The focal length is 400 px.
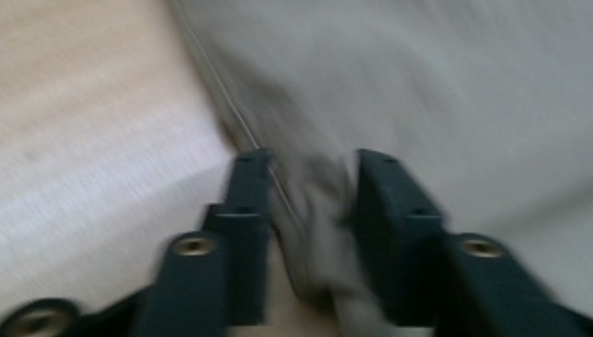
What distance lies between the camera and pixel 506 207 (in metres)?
0.125

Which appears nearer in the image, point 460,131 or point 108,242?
point 108,242

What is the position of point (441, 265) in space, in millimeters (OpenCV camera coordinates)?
(25, 17, 72)

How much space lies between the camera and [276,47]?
126 millimetres

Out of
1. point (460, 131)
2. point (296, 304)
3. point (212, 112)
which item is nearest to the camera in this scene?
point (296, 304)

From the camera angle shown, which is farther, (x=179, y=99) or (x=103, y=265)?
(x=179, y=99)

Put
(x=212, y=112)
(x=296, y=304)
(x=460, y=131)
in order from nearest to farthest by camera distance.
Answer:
1. (x=296, y=304)
2. (x=212, y=112)
3. (x=460, y=131)

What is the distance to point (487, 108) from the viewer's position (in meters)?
0.146

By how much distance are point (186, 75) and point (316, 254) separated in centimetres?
6.8

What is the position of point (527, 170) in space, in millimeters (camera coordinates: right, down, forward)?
(75, 1, 136)

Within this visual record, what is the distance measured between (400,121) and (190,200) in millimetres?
70

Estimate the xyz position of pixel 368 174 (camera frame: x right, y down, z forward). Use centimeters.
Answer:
(1.6, 0.1, 9.2)

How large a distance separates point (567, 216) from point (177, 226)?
121 millimetres

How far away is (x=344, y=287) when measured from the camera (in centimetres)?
9.4

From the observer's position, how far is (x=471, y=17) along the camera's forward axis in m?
0.167

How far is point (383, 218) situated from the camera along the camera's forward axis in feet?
0.265

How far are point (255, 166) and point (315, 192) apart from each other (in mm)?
20

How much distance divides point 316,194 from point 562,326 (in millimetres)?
58

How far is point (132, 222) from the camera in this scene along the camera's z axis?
0.358 feet

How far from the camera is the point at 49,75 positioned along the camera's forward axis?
118 millimetres

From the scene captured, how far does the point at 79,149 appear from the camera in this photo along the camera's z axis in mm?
112
